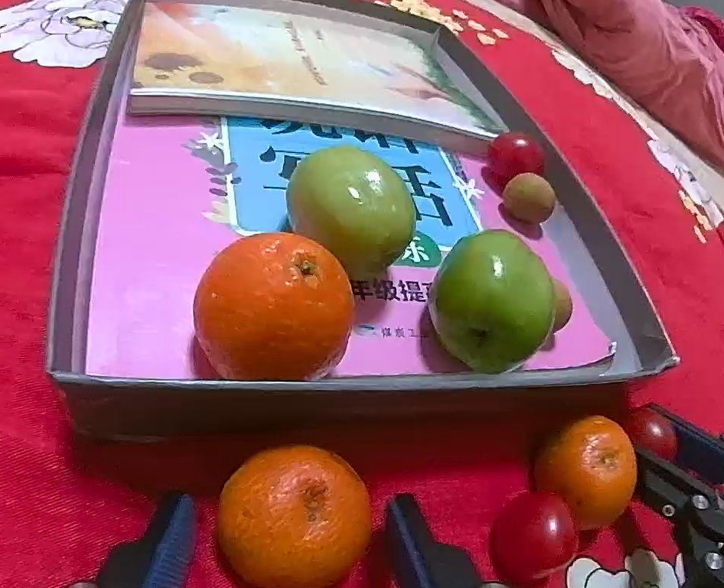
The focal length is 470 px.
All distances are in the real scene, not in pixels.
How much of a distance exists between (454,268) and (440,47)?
0.864 ft

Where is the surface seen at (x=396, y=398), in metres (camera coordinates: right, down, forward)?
(0.009, 0.026, 0.116)

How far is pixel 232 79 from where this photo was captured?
0.20 meters

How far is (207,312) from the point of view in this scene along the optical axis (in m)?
0.11

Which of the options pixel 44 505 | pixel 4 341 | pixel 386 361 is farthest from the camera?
pixel 386 361

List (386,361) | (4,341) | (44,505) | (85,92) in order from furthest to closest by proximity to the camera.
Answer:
1. (85,92)
2. (386,361)
3. (4,341)
4. (44,505)

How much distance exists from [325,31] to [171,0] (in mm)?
105

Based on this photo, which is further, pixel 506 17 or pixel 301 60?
pixel 506 17

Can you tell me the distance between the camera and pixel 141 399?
91 mm

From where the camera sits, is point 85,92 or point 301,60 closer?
point 85,92

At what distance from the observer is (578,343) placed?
19.6 centimetres

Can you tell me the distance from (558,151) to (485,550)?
0.21 meters

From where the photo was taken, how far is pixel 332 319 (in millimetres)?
111

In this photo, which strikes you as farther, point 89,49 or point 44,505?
point 89,49

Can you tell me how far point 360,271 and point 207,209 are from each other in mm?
61

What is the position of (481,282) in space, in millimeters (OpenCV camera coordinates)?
(36, -4, 142)

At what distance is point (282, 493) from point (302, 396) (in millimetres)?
22

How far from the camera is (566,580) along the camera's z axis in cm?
13.6

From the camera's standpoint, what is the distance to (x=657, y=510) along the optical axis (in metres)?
0.14

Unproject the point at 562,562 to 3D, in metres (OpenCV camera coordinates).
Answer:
(0.068, 0.081, 0.123)

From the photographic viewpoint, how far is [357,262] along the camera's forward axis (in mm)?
146

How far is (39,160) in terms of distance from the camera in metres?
0.15

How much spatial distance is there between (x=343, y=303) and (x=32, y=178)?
135 mm
